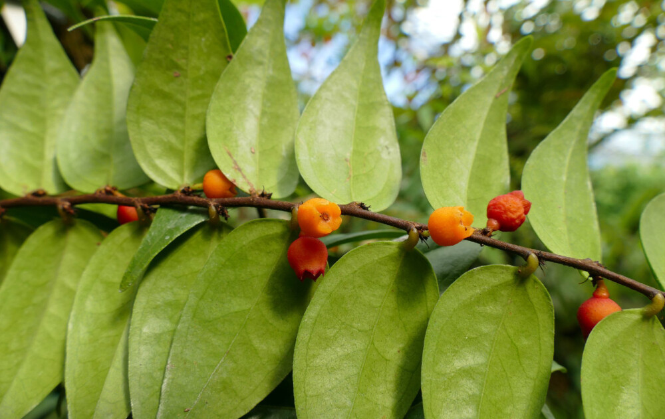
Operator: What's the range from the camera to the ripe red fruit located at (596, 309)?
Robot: 14 centimeters
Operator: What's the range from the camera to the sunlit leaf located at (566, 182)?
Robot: 16 centimeters
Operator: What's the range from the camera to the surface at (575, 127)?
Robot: 16 centimeters
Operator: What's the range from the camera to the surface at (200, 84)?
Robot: 15 centimeters
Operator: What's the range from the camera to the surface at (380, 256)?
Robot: 13 centimeters
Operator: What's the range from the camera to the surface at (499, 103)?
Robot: 16 centimeters
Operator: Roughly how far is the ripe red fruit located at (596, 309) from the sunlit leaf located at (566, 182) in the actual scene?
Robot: 4 centimeters
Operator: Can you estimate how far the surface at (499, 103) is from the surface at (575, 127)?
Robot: 3 centimeters
